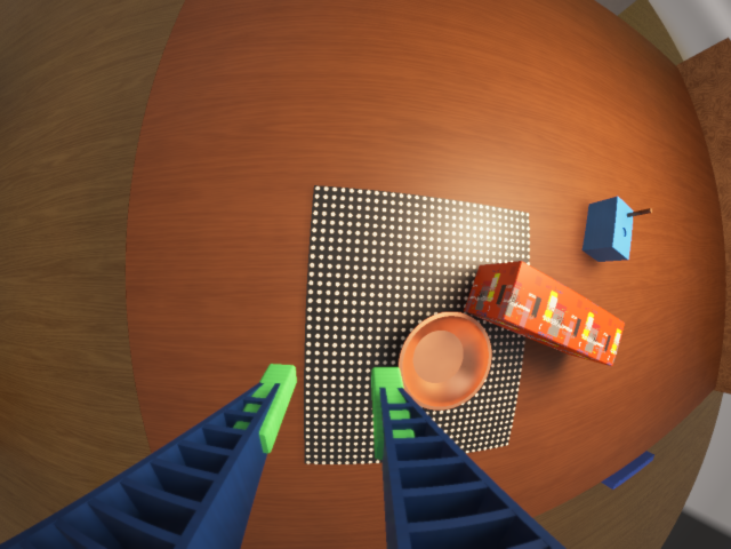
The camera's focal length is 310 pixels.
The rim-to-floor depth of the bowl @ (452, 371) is 2.4cm.
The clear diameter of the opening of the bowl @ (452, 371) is 9.5cm.
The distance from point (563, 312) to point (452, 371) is 13.3cm.
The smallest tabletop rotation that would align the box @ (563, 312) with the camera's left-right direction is 22°.
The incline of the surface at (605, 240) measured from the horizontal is 90°.
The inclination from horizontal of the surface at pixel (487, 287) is 90°.
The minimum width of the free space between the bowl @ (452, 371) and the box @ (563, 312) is 0.5cm.
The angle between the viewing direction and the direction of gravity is 9°.
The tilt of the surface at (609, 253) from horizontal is 90°.
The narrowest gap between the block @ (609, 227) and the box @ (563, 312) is 8.8cm.
